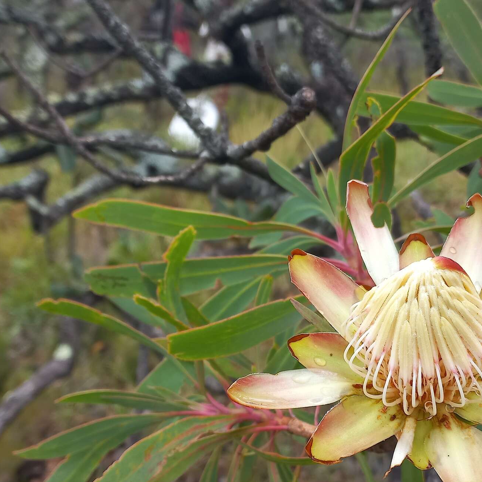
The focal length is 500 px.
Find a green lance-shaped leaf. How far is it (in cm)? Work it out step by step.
Position in the image: (178, 219)
Endpoints: (78, 210), (314, 233)
Span in pixels = √((314 − 78)² + (233 − 210)²) = 237 px
Actual span ≈ 11.1 cm
Distance from the camera = focal length × actual span ÷ span in pixels = 500 × 11.1 ÷ 237 = 23.4 cm
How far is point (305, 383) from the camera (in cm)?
17.9
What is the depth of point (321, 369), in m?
0.185
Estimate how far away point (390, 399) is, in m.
0.179
